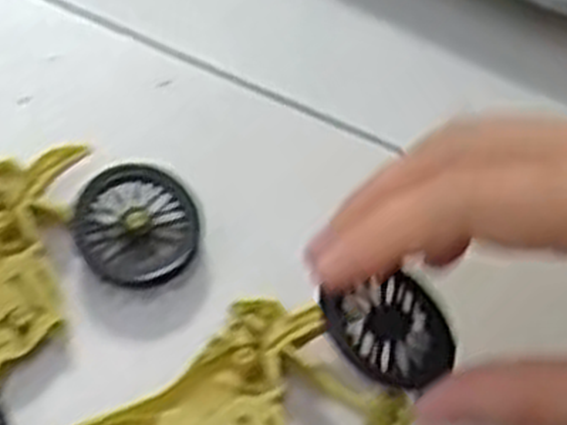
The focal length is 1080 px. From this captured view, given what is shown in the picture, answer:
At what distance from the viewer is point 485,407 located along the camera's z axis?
259 millimetres

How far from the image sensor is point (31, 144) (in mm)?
333

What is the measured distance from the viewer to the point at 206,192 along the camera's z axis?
329mm

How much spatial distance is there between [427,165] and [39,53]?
148 millimetres

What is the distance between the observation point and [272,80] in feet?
1.159

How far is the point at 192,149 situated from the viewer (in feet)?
1.104

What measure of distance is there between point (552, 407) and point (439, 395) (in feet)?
0.085

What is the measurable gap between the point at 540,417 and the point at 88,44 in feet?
0.600

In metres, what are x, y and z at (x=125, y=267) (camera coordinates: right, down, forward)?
(-0.046, 0.016, 0.309)

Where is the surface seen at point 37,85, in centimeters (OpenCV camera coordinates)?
(-7.9, -4.1, 34.0)

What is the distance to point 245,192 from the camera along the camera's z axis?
1.092 feet

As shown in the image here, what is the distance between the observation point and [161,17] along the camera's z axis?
1.162 ft

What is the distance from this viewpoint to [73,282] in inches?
12.23

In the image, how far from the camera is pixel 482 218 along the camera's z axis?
245 millimetres

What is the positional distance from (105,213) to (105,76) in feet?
0.180

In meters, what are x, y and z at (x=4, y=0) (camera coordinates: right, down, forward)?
(-0.093, -0.071, 0.351)
